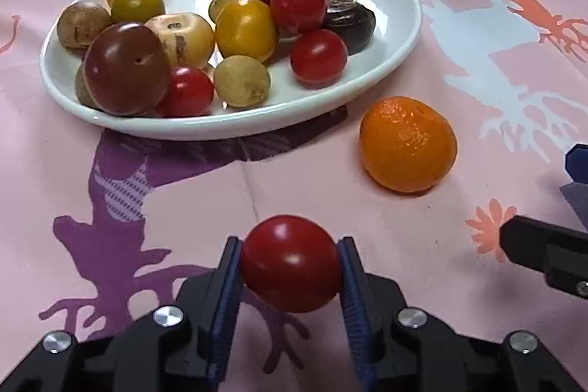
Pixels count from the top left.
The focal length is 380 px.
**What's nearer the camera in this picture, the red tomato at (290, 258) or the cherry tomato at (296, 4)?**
That's the red tomato.

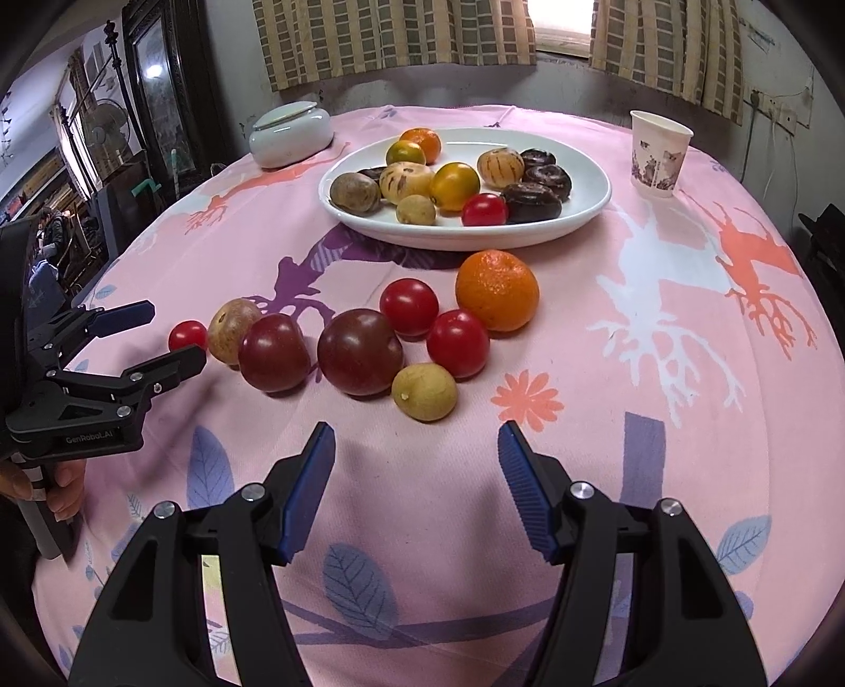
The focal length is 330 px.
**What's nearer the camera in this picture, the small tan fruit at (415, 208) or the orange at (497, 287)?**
That's the orange.

